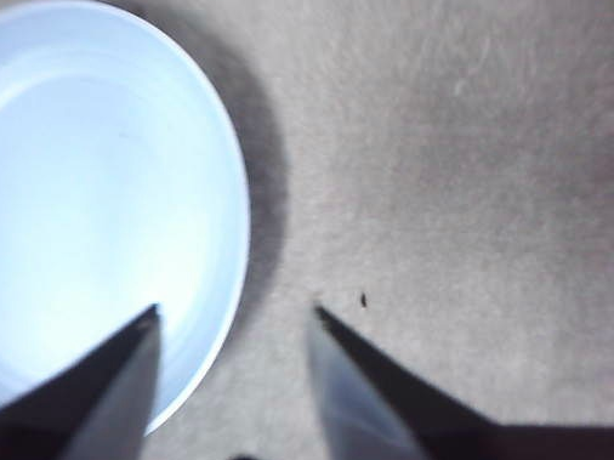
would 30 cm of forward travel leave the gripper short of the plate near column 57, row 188 no
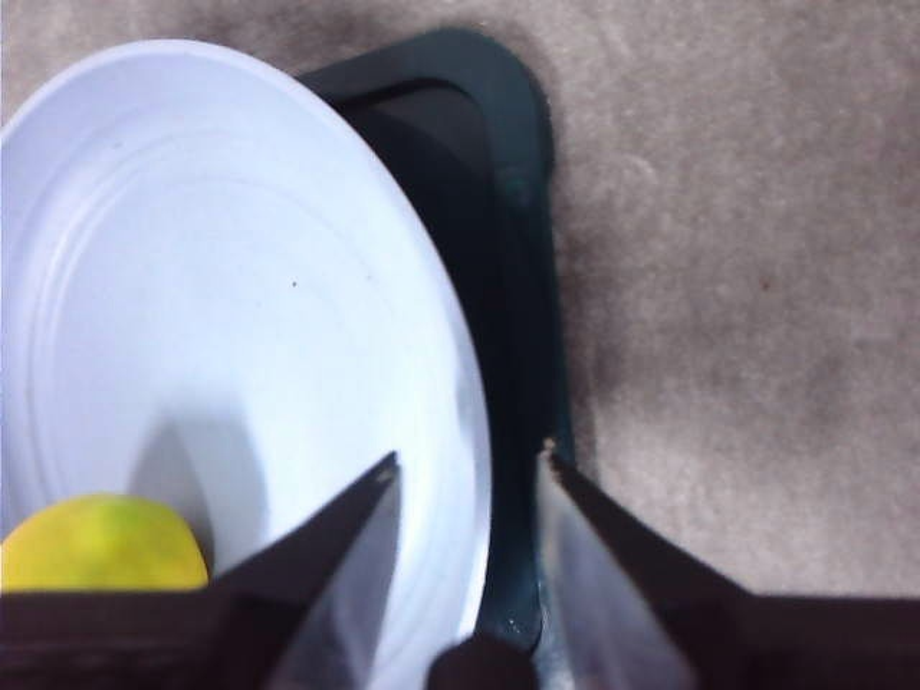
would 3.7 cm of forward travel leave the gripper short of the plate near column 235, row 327 yes
